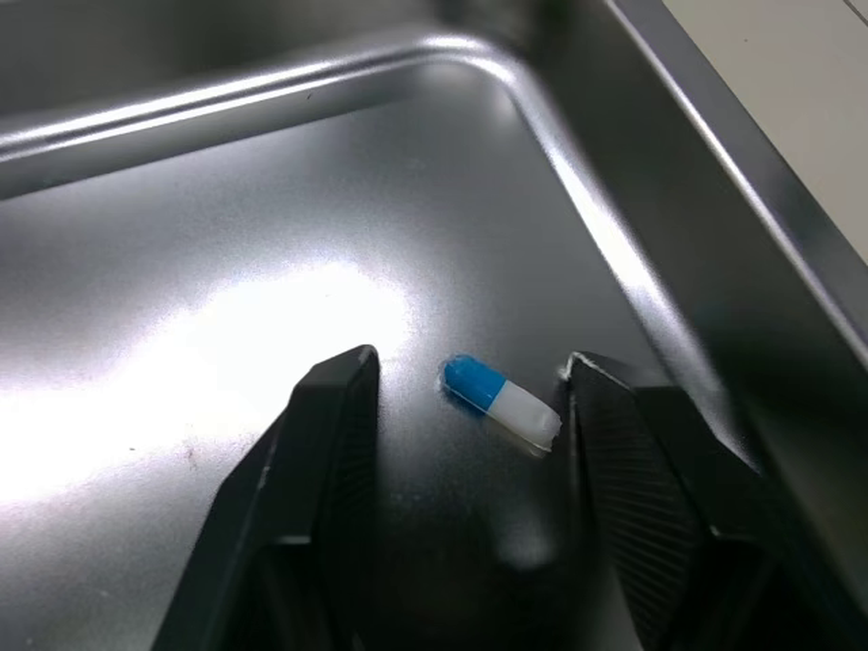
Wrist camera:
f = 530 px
Input: What's the range from the camera to the capsule? Reply in plain English.
Output: Approximately 100 mm.
Input: Roughly how long would you say the capsule is? Reply in plain English.
Output: Estimated 24 mm.
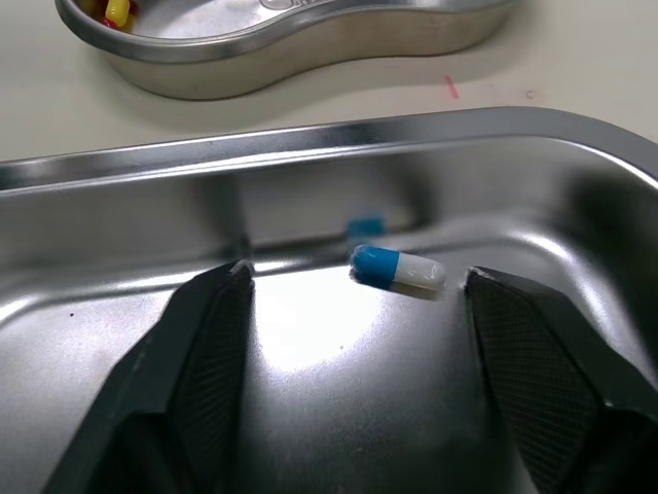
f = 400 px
Input: What's the range from the camera to the blue-white capsule? Reply in plain English.
Output: Approximately 102 mm.
Input: Roughly how long would you say the blue-white capsule is? Reply in plain English.
Output: Estimated 25 mm.
